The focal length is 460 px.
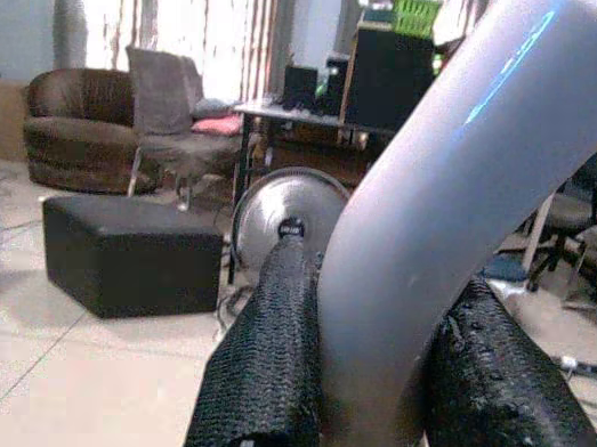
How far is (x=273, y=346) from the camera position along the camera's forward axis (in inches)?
2.38

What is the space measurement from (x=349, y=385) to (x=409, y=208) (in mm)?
29

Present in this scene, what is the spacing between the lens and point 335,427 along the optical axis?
0.075 meters

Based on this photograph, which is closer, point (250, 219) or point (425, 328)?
point (425, 328)

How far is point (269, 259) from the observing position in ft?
0.295

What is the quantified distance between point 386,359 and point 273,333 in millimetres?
18

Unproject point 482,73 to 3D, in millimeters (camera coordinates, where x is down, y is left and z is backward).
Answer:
(-21, -25, -63)

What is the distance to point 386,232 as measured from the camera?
0.214 ft

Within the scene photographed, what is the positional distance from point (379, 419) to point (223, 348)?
1.10 inches

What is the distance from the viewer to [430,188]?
0.063 metres

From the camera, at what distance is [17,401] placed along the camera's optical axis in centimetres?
101.9

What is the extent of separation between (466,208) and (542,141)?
0.013 m

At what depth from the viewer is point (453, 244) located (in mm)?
63

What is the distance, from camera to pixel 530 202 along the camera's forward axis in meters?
0.063

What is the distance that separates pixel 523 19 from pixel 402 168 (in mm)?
26

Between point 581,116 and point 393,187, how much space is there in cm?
2.7

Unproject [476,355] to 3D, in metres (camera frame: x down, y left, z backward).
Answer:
(0.018, -0.024, -0.062)

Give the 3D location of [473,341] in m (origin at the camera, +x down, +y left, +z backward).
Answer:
(0.017, -0.025, -0.064)

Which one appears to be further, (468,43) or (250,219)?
(250,219)

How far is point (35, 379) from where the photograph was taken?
1.090 metres

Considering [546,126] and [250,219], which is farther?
[250,219]
